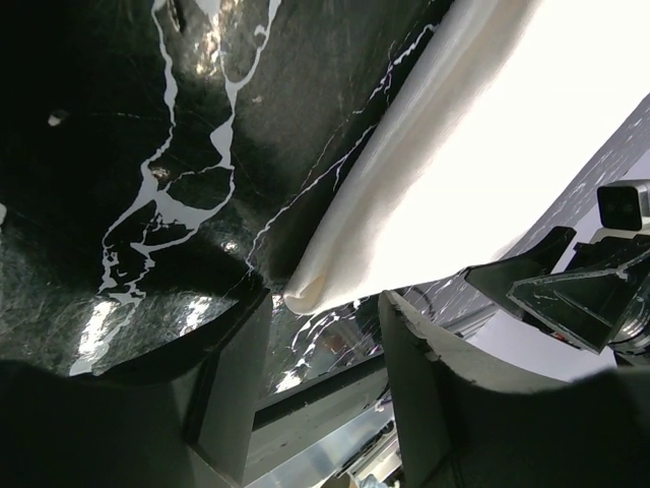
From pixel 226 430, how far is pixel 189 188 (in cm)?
5.9

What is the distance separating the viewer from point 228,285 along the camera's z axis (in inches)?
5.21

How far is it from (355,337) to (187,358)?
0.201m

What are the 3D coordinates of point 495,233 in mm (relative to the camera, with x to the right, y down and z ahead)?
(119, -10, 277)

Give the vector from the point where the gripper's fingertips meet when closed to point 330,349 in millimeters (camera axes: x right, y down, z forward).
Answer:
(5, 46, 107)

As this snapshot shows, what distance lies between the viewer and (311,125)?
10.7 centimetres

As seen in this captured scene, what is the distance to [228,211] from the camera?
0.109 meters

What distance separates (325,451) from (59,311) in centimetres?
55.6

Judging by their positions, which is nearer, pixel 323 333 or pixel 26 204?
pixel 26 204

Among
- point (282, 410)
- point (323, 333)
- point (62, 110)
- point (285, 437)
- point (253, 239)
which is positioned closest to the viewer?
point (62, 110)

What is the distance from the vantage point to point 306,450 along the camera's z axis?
45.3 cm

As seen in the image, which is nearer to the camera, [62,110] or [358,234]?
[62,110]

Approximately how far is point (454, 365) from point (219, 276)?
7.7cm

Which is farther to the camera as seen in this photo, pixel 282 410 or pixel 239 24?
pixel 282 410

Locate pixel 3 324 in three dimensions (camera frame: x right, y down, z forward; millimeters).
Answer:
(-72, 17, 87)

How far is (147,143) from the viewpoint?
8.0 centimetres

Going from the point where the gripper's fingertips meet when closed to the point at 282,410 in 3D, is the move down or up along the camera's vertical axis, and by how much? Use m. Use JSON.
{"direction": "down", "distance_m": 0.099}

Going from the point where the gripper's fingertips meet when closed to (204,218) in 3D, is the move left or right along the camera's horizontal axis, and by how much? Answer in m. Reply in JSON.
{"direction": "left", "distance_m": 0.030}

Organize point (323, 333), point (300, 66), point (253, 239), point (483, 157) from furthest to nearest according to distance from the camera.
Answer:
point (323, 333), point (483, 157), point (253, 239), point (300, 66)

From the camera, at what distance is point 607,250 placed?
336 millimetres

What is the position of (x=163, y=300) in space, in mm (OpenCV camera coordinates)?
(-48, 15, 116)

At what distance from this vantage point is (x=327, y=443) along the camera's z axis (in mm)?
521

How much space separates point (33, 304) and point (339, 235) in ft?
0.284

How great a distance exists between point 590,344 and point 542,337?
521mm

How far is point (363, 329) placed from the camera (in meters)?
0.273

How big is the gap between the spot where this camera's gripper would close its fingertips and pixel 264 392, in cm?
11.0

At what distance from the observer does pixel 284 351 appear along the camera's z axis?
206 millimetres
